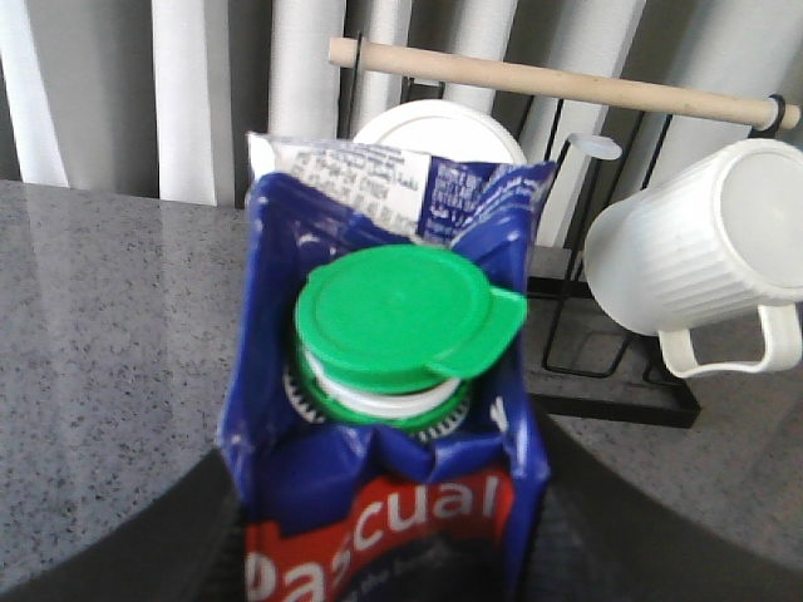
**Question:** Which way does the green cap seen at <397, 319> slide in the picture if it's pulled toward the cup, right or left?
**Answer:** right

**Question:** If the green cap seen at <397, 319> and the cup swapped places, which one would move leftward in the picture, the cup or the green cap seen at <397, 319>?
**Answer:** the cup

